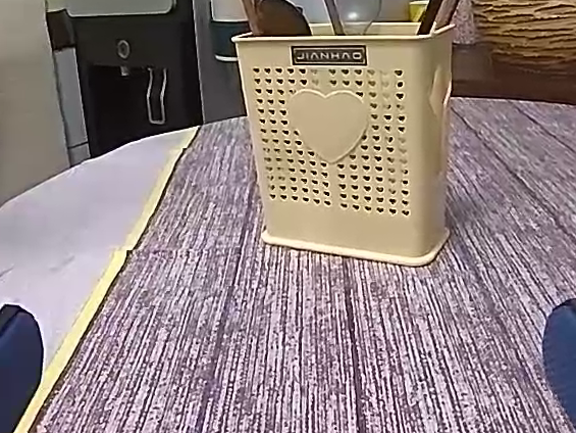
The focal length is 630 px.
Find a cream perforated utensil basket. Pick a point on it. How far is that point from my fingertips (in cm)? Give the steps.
Where the fingertips would meet: pixel (295, 301), depth ~ 12.9 cm
Cream perforated utensil basket: pixel (348, 115), depth ~ 40.1 cm
Ahead = object depth - fingertip depth = 40.1 - 12.9 = 27.2 cm
Right of the fingertips ~ 3.6 cm
Down from the fingertips ~ -4.4 cm
Total distance = sqrt(ahead**2 + right**2 + down**2) = sqrt(27.2**2 + 3.6**2 + (-4.4)**2) = 27.8 cm
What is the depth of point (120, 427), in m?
0.27
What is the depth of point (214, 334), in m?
0.35
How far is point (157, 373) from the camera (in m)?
0.31
